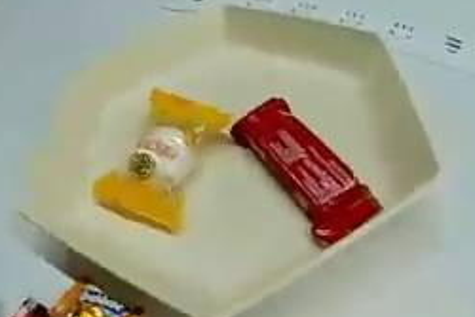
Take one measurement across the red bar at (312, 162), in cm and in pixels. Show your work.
Real size: about 2.8 cm
Edge pixels: (283, 187), (329, 149)
Size in the image = sqrt((329 - 283)^2 + (187 - 149)^2) = 60 px
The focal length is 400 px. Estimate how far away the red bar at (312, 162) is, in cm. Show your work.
Distance = focal length * real size / size in the image = 400 * 2.8 / 60 = 18.7 cm
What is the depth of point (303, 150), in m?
0.186
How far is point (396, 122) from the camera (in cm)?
18.9
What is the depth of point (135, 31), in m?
0.319
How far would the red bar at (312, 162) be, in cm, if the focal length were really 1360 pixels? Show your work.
Distance = focal length * real size / size in the image = 1360 * 2.8 / 60 = 63.5 cm
